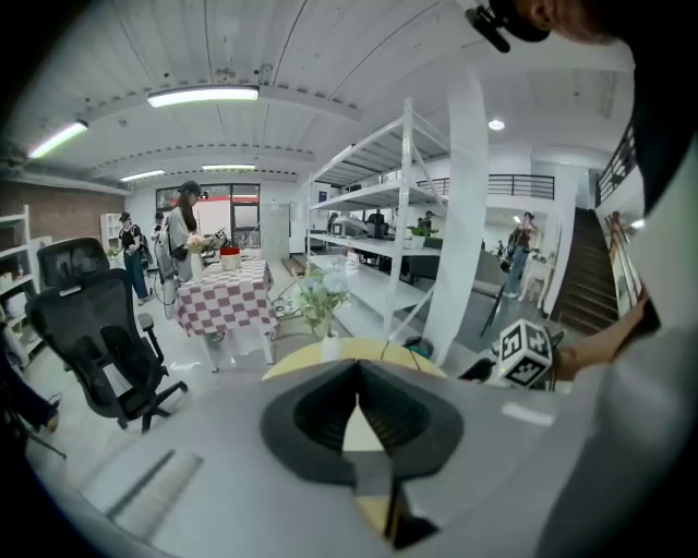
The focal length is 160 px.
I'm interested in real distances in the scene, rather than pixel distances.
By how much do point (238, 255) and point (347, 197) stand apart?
3.745 feet

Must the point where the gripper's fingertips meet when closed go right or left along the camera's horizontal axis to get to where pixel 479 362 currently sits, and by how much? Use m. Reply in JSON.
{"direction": "right", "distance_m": 0.257}

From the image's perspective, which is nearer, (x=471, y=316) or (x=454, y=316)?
(x=454, y=316)

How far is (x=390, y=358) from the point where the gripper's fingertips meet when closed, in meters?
0.502

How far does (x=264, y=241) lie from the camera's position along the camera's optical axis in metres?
4.647

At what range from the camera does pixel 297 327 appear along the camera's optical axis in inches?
72.86

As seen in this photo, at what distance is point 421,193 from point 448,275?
63.1cm

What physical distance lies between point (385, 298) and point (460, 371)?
97.8 centimetres

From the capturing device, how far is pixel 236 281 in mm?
1018

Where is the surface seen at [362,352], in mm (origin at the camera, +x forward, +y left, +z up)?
(559, -32, -271)

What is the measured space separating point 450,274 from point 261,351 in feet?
6.049

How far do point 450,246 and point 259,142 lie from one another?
3923 millimetres

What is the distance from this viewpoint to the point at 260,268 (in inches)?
54.20

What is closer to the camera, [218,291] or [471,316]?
[218,291]

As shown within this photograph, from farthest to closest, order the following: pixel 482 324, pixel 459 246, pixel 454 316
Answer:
pixel 482 324 > pixel 454 316 > pixel 459 246

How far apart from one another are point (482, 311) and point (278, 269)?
4.398m

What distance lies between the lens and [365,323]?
177.8 cm

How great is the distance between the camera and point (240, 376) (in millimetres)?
1092

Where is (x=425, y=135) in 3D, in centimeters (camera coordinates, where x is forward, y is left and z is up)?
(88.0, -50.4, 99.4)

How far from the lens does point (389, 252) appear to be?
1021 millimetres

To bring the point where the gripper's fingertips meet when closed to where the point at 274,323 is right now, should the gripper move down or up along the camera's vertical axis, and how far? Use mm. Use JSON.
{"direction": "down", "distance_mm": 283}

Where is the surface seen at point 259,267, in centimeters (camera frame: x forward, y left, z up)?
(141.5, 88.9, 9.2)

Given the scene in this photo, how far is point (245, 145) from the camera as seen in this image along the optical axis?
8.305ft

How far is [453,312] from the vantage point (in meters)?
1.186

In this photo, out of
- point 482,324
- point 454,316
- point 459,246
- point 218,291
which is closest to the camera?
point 218,291

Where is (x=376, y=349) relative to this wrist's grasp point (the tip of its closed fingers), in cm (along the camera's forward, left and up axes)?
(46.8, -7.8, -21.5)
